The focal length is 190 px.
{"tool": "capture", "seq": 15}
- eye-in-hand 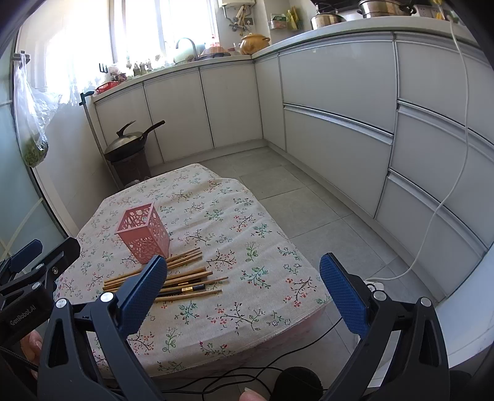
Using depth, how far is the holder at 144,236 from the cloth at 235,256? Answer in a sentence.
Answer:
A straight line from the holder at 144,236 to the cloth at 235,256 would be 6.9 inches long.
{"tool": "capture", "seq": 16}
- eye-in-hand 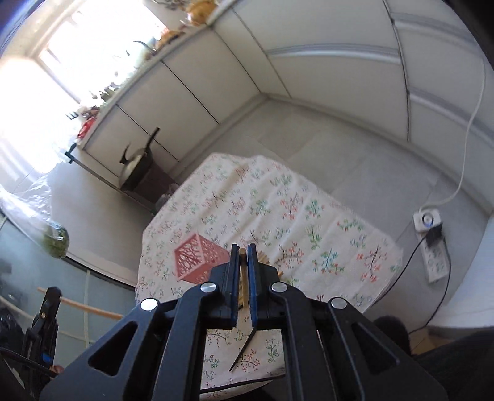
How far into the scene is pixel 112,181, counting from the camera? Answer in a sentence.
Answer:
Seen from the camera, pixel 112,181 lies at a depth of 43.2 inches.
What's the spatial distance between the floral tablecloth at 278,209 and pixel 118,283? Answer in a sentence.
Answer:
The estimated distance from pixel 118,283 to the floral tablecloth at 278,209 is 24.1 inches.
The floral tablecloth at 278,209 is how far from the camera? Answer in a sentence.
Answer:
Seen from the camera, the floral tablecloth at 278,209 lies at a depth of 15.8 inches.
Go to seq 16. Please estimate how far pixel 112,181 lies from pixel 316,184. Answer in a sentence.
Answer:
The distance separating pixel 112,181 and pixel 316,184 is roughly 49.7 inches.
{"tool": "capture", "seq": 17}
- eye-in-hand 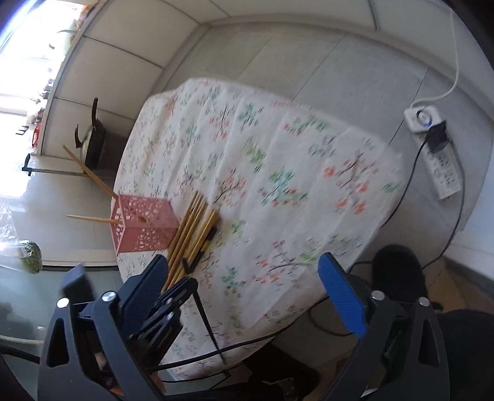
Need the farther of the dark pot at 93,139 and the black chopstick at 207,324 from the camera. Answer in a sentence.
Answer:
Given the dark pot at 93,139 and the black chopstick at 207,324, the farther one from the lens is the dark pot.
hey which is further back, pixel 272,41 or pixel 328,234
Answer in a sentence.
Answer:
Of pixel 272,41 and pixel 328,234, the more distant from the viewpoint is pixel 272,41.
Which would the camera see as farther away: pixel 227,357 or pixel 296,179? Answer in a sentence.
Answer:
Of pixel 227,357 and pixel 296,179, the camera is farther from pixel 227,357.
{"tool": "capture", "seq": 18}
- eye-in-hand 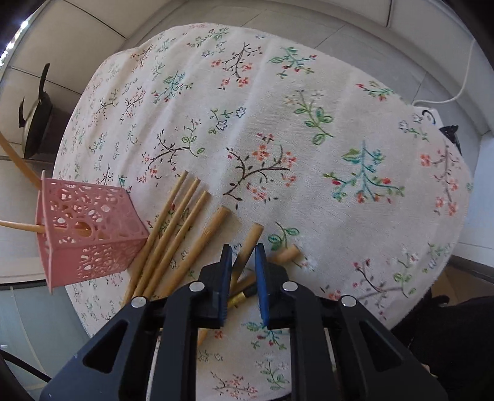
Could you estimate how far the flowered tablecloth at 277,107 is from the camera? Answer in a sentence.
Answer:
Along the camera's viewing axis, the flowered tablecloth at 277,107 is 5.0 inches out.
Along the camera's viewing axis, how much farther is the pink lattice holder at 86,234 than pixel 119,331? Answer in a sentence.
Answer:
The pink lattice holder at 86,234 is farther from the camera than pixel 119,331 by 2.1 inches.
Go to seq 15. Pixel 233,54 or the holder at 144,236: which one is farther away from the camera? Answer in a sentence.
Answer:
Looking at pixel 233,54 and the holder at 144,236, the one further back is pixel 233,54.
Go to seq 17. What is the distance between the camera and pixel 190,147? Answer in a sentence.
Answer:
The camera sees pixel 190,147 at a depth of 11.9 inches.
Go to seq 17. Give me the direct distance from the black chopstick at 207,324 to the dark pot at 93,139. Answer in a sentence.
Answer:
The black chopstick at 207,324 and the dark pot at 93,139 are 40.0 inches apart.
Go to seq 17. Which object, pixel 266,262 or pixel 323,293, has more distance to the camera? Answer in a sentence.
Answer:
Ranking pixel 266,262 and pixel 323,293 by depth, the farther comes out as pixel 266,262.
